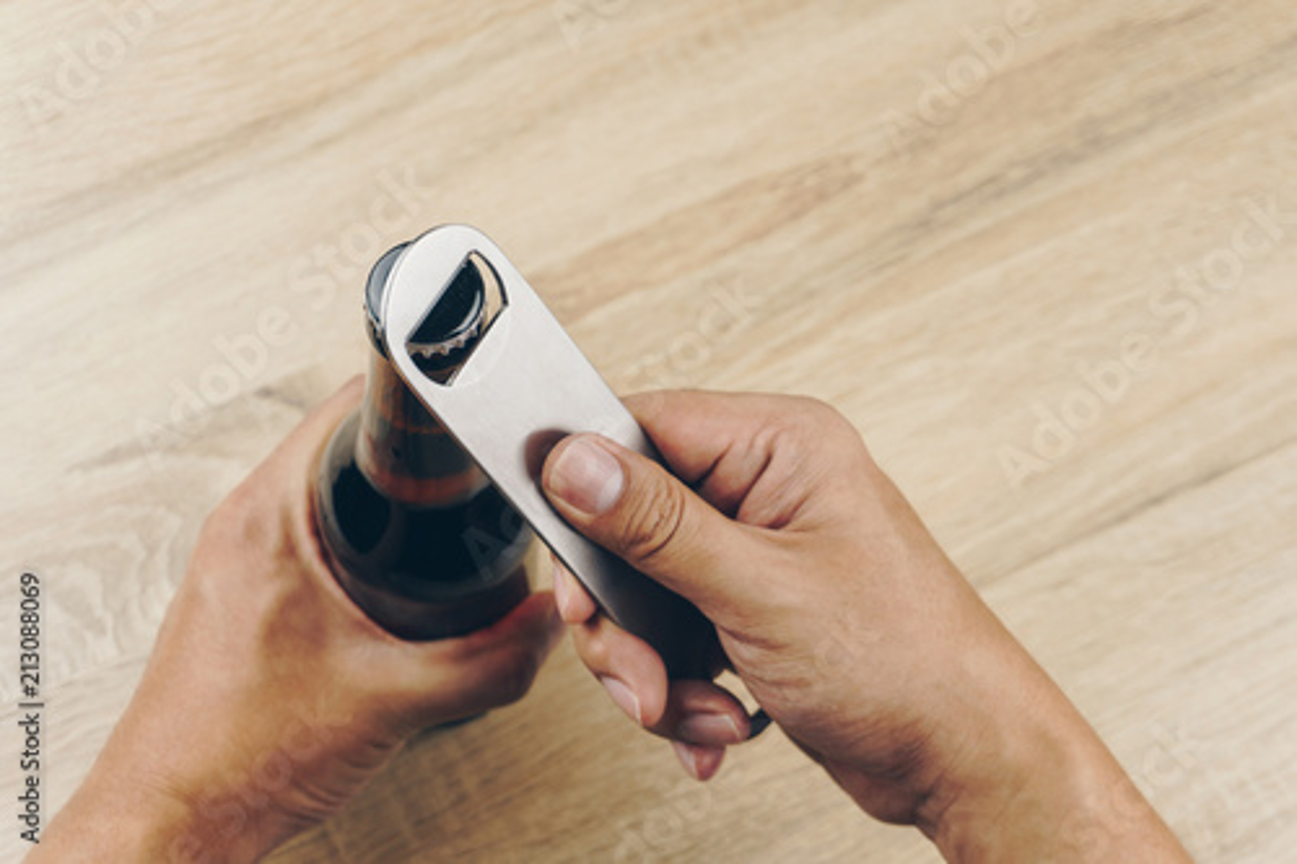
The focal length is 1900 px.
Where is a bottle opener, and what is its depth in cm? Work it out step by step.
Position in the image: (525, 413)
Edge pixels: (416, 242), (706, 678)
Apparent size = sqrt((706 - 416)**2 + (678 - 242)**2) = 524 px
True size ~ 14.9 cm
Distance = focal length * true size / apparent size = 1900 * 14.9 / 524 = 54.0 cm
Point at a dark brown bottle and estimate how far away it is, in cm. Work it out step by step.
Position in the image: (416, 496)
Edge pixels: (395, 252), (431, 636)
Apparent size = sqrt((431 - 395)**2 + (636 - 252)**2) = 386 px
True size ~ 12.3 cm
Distance = focal length * true size / apparent size = 1900 * 12.3 / 386 = 60.5 cm
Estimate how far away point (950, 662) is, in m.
0.605
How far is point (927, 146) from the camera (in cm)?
77.4
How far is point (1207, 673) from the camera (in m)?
0.726
